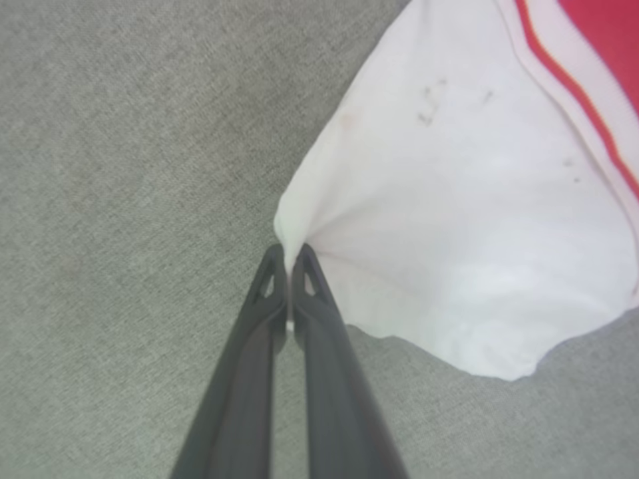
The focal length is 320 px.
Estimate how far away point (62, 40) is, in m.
0.121
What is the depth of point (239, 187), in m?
0.123
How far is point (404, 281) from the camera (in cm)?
12.1
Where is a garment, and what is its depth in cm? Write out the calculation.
Location: (464, 207)
Edges: (374, 50), (559, 342)
Apparent size = sqrt((559 - 374)^2 + (342 - 50)^2) = 346 px
True size ≈ 13.1 cm
Distance from the camera = focal length * true size / apparent size = 320 * 13.1 / 346 = 12.1 cm
